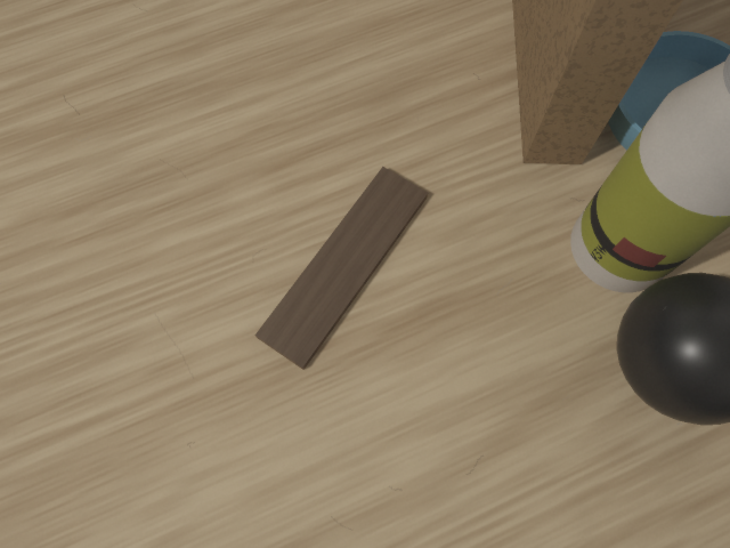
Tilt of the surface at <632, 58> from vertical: 0 degrees
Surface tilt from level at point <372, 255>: 1 degree
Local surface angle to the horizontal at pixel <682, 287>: 50 degrees
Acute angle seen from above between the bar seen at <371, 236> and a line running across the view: 56 degrees
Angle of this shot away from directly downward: 21 degrees
